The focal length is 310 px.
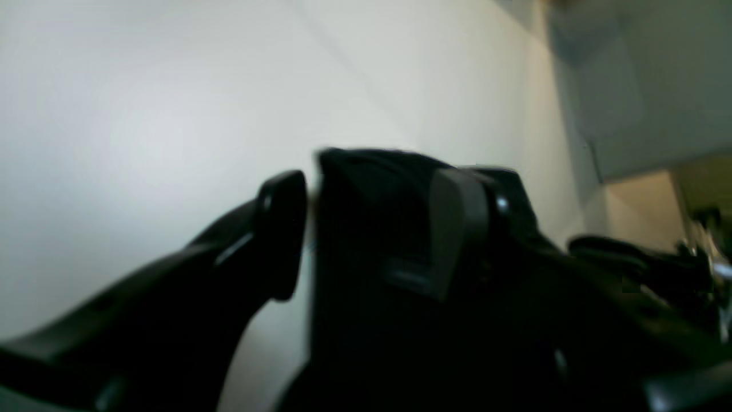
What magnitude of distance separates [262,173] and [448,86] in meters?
0.273

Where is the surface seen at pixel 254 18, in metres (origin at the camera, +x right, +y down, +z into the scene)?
(-0.101, -0.164, 0.264)

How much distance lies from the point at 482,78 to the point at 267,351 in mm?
432

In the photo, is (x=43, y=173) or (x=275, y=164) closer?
(x=43, y=173)

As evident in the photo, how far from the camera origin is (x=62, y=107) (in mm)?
177

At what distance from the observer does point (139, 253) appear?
177 mm

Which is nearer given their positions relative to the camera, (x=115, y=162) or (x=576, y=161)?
(x=115, y=162)

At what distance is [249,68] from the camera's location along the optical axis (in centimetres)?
24.8

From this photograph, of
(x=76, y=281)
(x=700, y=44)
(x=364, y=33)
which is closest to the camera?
(x=76, y=281)

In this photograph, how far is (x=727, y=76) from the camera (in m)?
0.454

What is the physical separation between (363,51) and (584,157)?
48.3 centimetres

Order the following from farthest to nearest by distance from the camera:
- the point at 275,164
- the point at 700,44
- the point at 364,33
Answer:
1. the point at 700,44
2. the point at 364,33
3. the point at 275,164

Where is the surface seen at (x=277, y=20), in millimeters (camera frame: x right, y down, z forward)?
(-85, -169, 277)

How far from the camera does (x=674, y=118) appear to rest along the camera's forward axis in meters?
0.506

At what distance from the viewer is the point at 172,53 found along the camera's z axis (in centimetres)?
21.9

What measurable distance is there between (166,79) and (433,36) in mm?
322

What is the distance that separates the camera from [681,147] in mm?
495

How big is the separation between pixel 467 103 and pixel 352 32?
173 mm

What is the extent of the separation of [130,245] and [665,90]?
2.489ft

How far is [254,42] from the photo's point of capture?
258 mm

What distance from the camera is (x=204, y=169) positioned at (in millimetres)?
209

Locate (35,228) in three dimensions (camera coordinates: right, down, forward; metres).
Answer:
(-0.173, 0.010, 0.156)

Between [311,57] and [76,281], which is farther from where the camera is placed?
[311,57]
